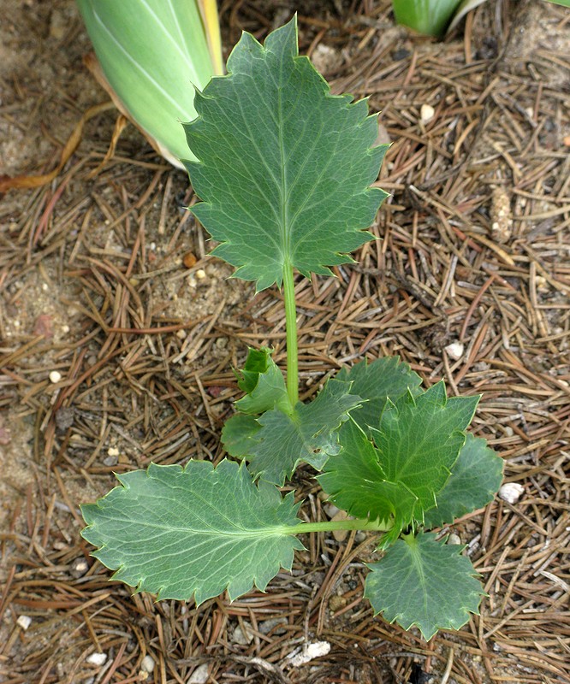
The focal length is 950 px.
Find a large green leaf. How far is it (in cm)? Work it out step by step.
Location: (282, 162)
Edge pixels: (249, 34), (303, 273)
Size in pixels = √((303 − 249)² + (273 − 34)²) = 245 px
True size ≈ 7.2 cm
Depth = focal length × true size ÷ size in pixels = 950 × 7.2 ÷ 245 = 27.9 cm
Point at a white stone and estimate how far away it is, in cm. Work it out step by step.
Location: (311, 653)
Edge pixels: (291, 663), (329, 644)
Size in pixels = √((329 − 291)² + (663 − 644)²) = 42 px
True size ≈ 1.4 cm
Depth = focal length × true size ÷ size in pixels = 950 × 1.4 ÷ 42 = 31.7 cm
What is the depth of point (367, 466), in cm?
28.4
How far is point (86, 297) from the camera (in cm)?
34.5
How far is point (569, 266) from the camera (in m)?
0.33
